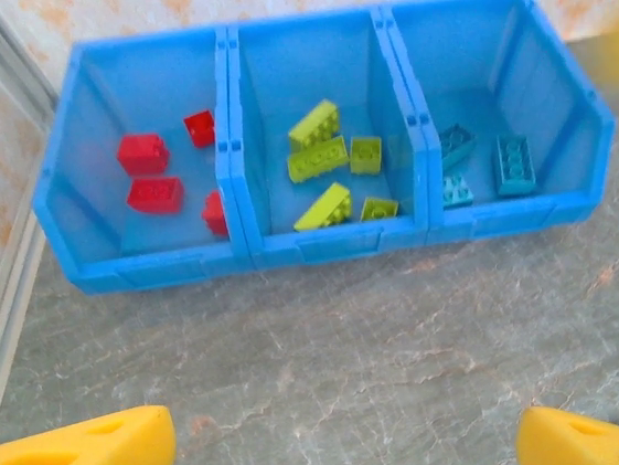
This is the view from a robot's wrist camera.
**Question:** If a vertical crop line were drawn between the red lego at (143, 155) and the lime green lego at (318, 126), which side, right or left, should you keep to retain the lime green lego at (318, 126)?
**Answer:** Right.

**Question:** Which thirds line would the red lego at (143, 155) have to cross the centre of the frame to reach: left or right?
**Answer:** Right.

